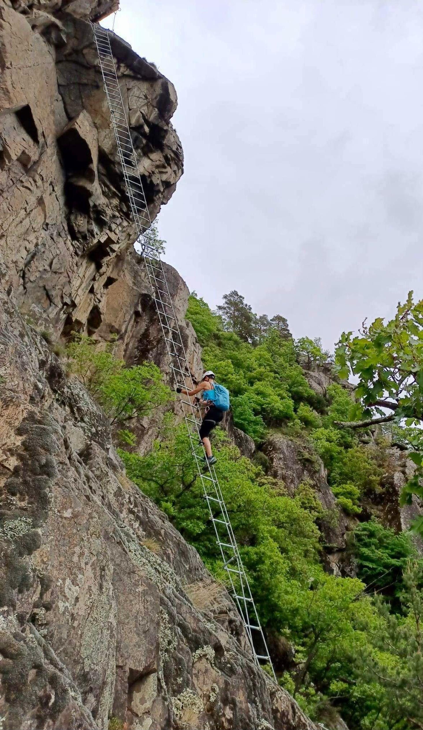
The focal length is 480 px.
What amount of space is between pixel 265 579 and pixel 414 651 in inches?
285

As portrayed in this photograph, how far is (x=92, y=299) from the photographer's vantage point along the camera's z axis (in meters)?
20.0

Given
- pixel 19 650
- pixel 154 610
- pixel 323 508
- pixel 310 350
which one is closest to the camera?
pixel 19 650

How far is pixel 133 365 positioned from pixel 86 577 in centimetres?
1878

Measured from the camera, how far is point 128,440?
54.6 ft

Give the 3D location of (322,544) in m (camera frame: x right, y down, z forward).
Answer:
(6.34, 10.28, 27.16)

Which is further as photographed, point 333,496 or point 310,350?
point 310,350

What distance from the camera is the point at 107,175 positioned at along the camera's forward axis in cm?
1950

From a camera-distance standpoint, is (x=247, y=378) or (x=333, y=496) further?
(x=247, y=378)

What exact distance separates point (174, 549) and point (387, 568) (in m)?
23.4

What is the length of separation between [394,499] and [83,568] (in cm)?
3265

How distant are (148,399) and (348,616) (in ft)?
33.4

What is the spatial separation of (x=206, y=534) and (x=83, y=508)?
37.5ft

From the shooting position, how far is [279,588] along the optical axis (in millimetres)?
16109

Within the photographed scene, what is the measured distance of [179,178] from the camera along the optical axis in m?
23.5

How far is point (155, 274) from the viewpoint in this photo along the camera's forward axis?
2758 cm

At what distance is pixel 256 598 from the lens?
639 inches

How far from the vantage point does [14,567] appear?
347 centimetres

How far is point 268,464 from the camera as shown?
99.2ft

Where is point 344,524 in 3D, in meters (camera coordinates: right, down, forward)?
(8.45, 10.15, 30.27)

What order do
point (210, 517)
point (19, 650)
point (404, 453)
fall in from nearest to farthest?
point (19, 650) < point (210, 517) < point (404, 453)

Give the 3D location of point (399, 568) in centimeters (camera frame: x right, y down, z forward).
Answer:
(1088, 1177, 2742)

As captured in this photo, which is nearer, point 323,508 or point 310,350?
point 323,508
